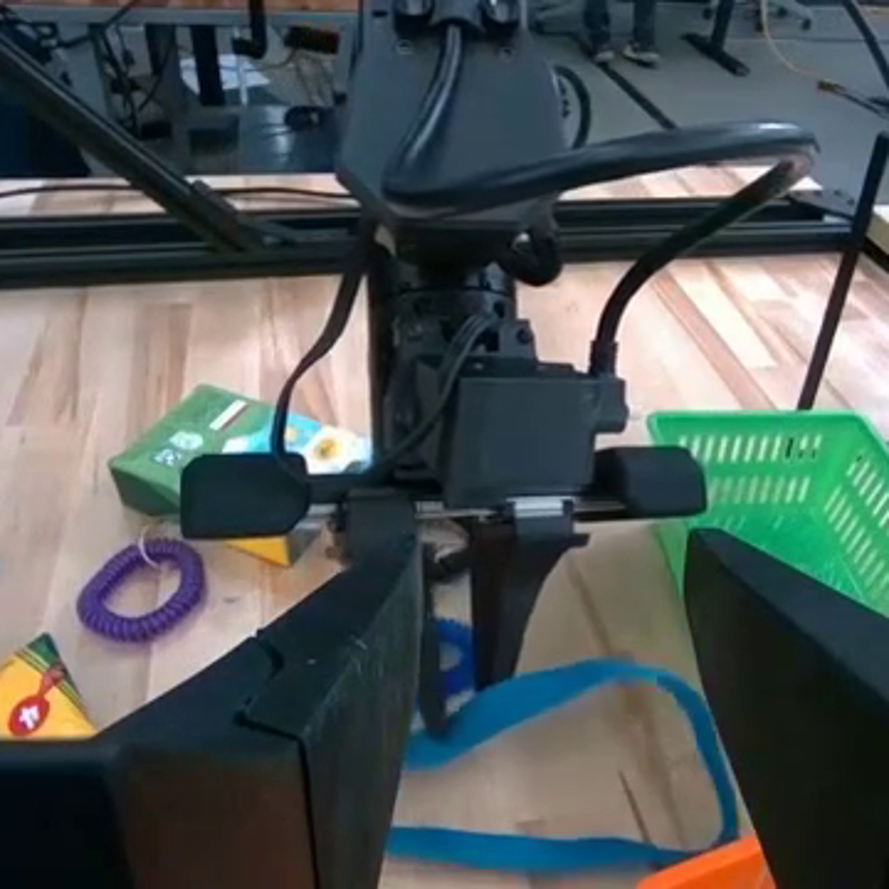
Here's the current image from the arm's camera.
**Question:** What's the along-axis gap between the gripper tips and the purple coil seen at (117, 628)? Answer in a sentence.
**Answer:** To be level with the purple coil seen at (117, 628), the gripper must still advance 186 mm.

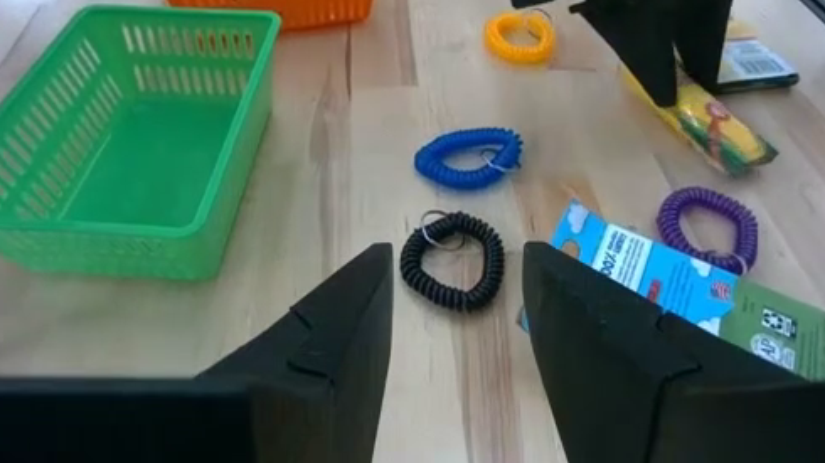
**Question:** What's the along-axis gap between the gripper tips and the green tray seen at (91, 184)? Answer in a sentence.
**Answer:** To be level with the green tray seen at (91, 184), the gripper must still advance 167 mm.

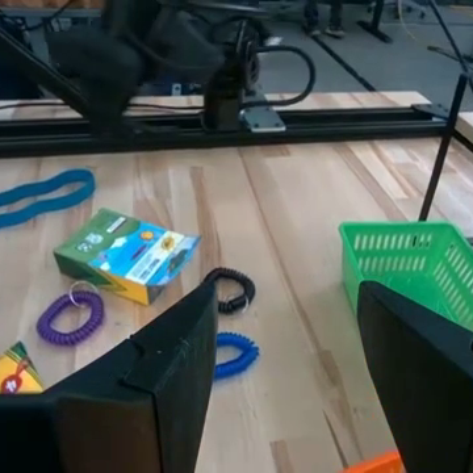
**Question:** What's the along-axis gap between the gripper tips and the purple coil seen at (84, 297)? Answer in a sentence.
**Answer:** To be level with the purple coil seen at (84, 297), the gripper must still advance 226 mm.

